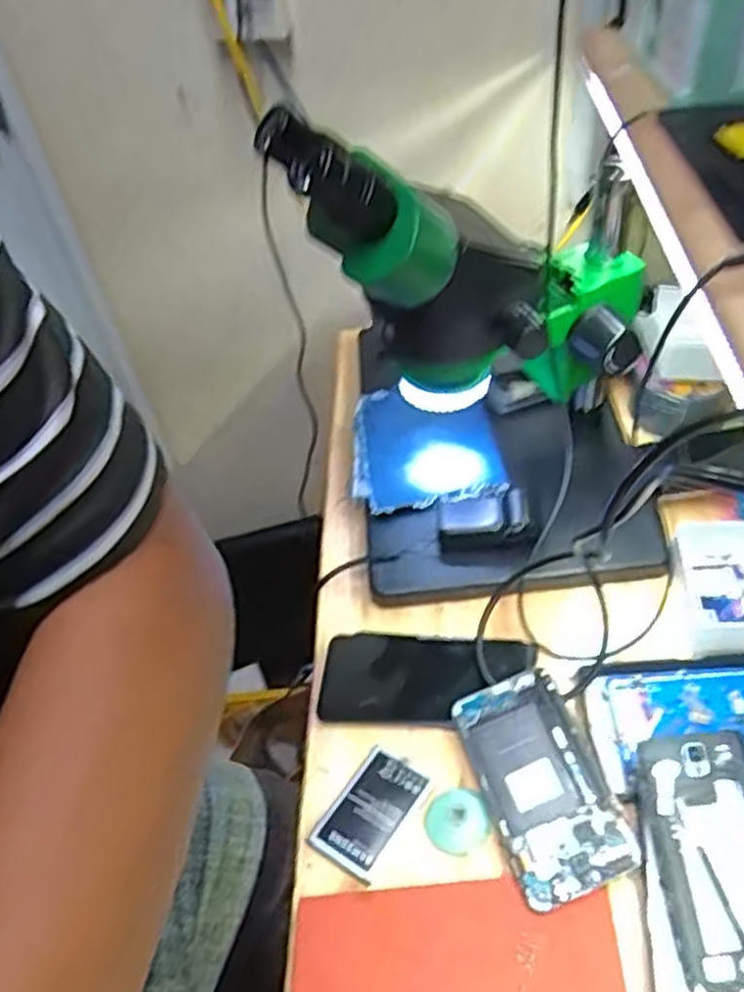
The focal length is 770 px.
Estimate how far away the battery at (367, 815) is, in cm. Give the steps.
Edge pixels: (404, 761), (335, 865)
Real size across the line of sight ~ 8.5 cm
Size in pixels = sqrt((404 - 335)**2 + (865 - 761)**2) = 125 px
Depth = focal length * real size / size in pixels = 770 * 8.5 / 125 = 52.4 cm
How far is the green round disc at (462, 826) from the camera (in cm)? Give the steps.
Edge pixels: (457, 787), (457, 857)
Real size across the line of sight ~ 4.7 cm
Size in pixels = 857 - 787 = 70 px
Depth = focal length * real size / size in pixels = 770 * 4.7 / 70 = 51.7 cm
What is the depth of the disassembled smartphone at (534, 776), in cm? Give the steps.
Edge pixels: (497, 683), (589, 894)
Real size across the line of sight ~ 15.7 cm
Size in pixels = sqrt((589 - 497)**2 + (894 - 683)**2) = 230 px
Depth = focal length * real size / size in pixels = 770 * 15.7 / 230 = 52.6 cm
